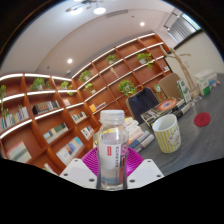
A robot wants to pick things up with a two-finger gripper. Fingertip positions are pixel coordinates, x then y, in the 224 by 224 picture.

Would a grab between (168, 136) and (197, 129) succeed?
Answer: No

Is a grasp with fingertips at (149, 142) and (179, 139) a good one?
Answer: No

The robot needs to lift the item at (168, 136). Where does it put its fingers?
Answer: [[153, 136], [180, 124]]

